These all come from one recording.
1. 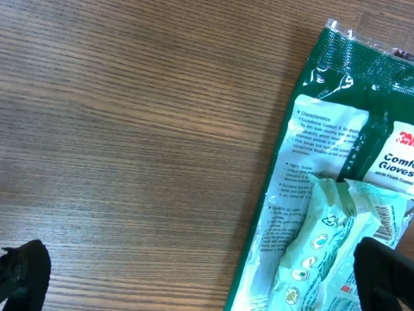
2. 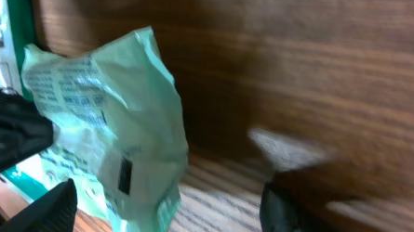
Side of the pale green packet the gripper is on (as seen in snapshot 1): left
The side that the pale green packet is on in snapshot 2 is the left.
